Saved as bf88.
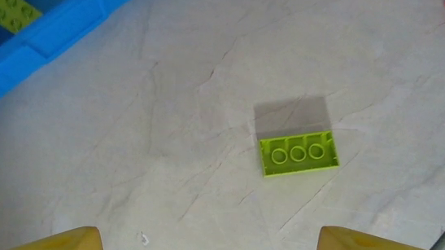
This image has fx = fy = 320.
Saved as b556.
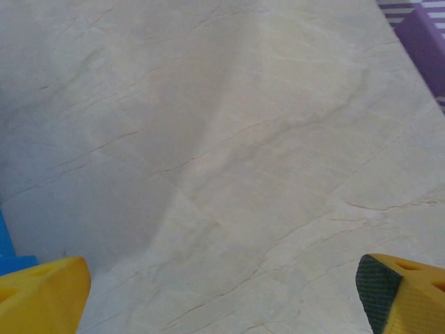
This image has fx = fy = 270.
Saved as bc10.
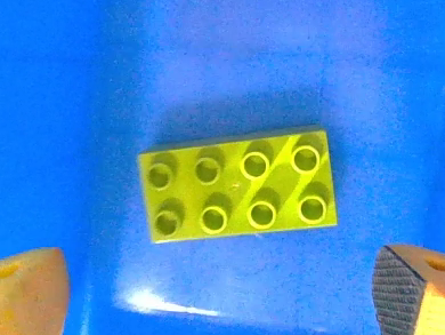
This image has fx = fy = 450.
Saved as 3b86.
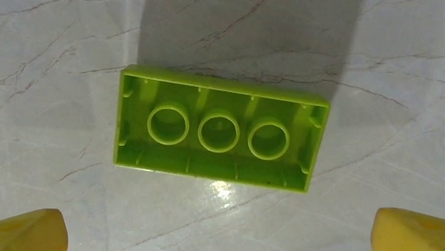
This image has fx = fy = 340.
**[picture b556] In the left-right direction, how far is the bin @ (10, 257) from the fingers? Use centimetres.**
11.2 left

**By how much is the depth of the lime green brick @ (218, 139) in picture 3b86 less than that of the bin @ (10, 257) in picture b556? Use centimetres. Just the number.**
3.4

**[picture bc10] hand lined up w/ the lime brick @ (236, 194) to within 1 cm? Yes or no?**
no

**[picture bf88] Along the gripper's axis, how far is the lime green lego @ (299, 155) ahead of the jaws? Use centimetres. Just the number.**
16.5

